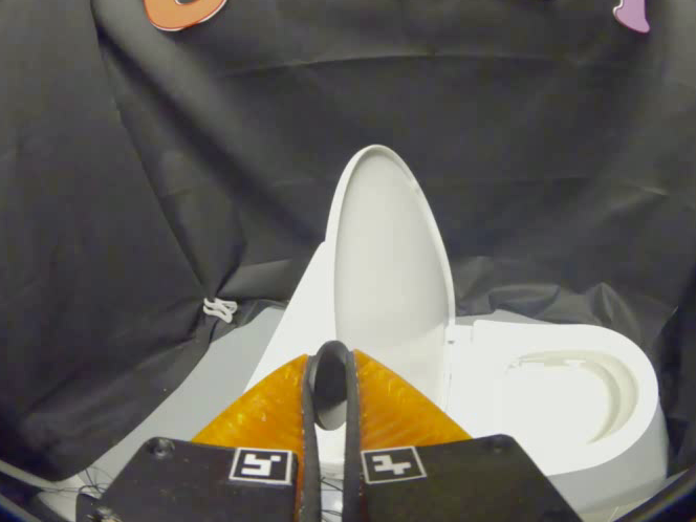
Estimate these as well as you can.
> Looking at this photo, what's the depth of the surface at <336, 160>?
The depth of the surface at <336, 160> is 0.911 meters.
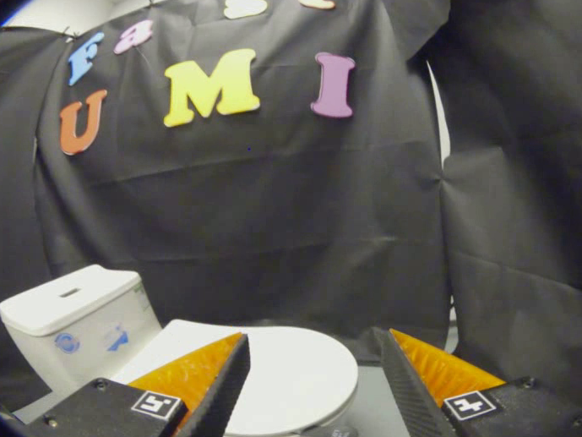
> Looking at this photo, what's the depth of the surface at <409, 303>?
The depth of the surface at <409, 303> is 0.934 meters.
